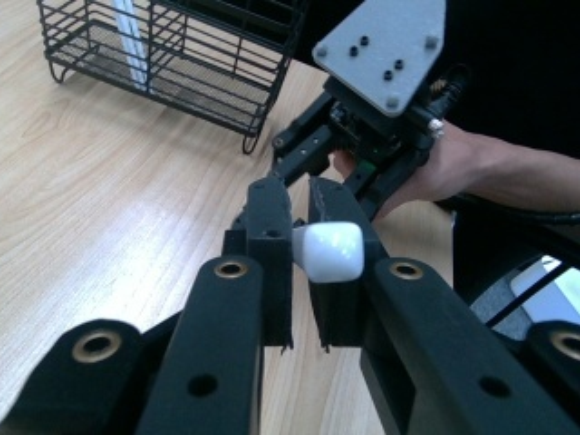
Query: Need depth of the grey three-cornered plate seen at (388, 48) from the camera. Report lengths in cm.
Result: About 19.6 centimeters
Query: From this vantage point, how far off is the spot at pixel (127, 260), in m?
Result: About 0.271 meters
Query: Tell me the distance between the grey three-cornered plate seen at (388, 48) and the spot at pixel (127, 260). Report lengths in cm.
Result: About 21.3 centimeters
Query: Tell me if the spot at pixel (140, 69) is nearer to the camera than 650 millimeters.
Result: Yes
